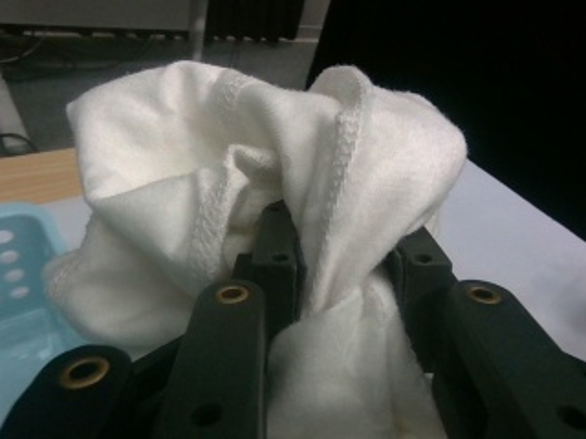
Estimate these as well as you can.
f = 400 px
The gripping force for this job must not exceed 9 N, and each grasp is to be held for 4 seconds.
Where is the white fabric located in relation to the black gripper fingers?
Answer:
The white fabric is between the black gripper fingers.
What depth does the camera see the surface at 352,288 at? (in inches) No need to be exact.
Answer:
3 in
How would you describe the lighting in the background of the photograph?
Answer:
Dim and shadowy
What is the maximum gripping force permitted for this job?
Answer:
9 N
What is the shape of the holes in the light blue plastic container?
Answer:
The holes in the container are rounded.
